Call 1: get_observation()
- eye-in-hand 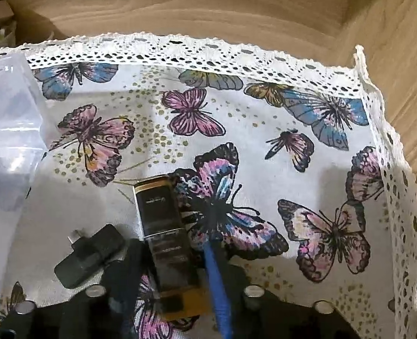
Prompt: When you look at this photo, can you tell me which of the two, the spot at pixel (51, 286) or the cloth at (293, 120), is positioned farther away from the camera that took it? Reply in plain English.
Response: the cloth at (293, 120)

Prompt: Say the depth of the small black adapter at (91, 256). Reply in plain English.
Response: I'd estimate 11.0 centimeters.

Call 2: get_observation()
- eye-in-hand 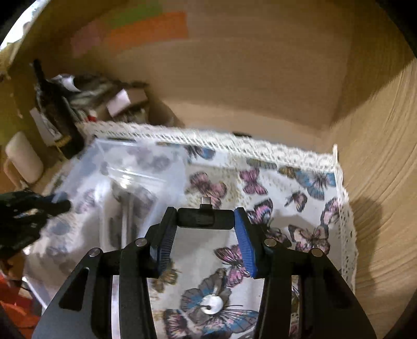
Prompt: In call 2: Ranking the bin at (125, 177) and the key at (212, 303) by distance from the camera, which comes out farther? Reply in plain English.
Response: The bin is the farther one.

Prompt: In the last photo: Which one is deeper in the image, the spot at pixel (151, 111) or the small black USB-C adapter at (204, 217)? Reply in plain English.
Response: the spot at pixel (151, 111)

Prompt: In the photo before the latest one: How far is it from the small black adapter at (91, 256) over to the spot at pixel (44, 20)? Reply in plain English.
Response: About 32.3 centimeters, straight-line.

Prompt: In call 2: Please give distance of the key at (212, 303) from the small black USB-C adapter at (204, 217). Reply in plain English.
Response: It comes to 11.9 centimeters.

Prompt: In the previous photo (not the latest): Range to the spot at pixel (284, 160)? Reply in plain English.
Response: Approximately 16.1 centimeters.

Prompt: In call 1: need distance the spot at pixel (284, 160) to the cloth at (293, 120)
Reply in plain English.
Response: Roughly 4.4 centimeters in a straight line.

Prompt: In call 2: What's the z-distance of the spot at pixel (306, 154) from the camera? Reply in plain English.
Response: About 25.7 centimeters from the camera.

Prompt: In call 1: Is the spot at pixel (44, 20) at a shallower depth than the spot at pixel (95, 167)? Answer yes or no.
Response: No.

